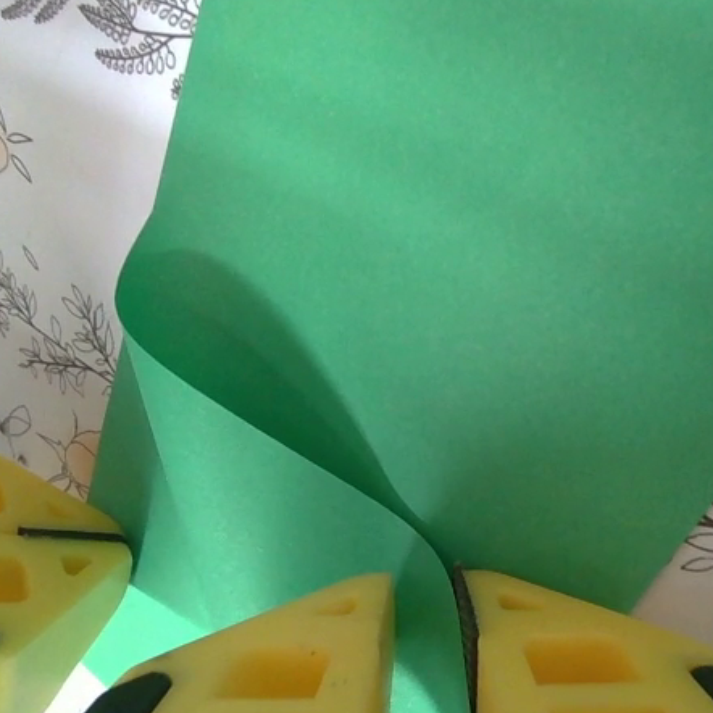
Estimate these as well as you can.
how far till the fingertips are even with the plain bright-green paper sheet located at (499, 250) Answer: 1.1 centimeters.
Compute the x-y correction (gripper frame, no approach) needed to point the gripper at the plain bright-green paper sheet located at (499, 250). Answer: Right: 0.9 centimeters / up: 5.0 centimeters.
